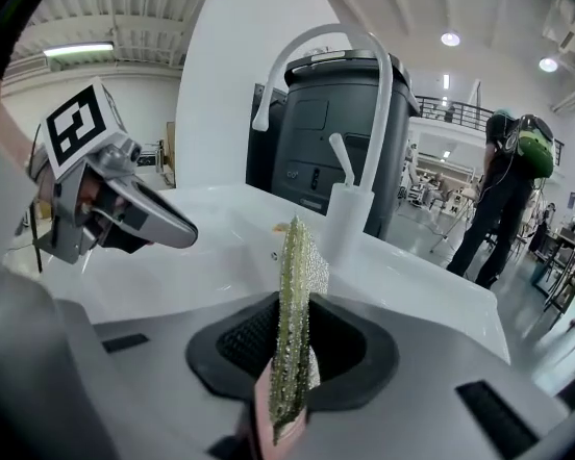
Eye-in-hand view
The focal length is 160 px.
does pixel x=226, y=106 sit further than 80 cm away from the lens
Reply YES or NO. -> NO
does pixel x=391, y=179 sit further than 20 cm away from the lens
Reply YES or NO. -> YES
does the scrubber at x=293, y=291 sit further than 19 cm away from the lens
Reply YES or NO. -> NO
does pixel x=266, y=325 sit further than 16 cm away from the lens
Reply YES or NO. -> NO
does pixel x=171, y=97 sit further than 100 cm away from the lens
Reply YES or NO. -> YES
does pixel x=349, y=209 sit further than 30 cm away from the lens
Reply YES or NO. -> NO
